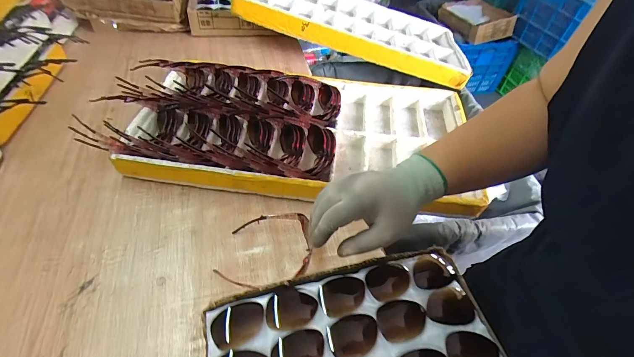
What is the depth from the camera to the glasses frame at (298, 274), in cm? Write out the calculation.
Edge pixels: (213, 269), (307, 269)
Real size parallel to the image plane ≈ 15.8 cm
Size in pixels = 307 - 213 = 94 px
Focal length ≈ 320 px
Distance = focal length × real size / size in pixels = 320 × 15.8 / 94 = 53.8 cm
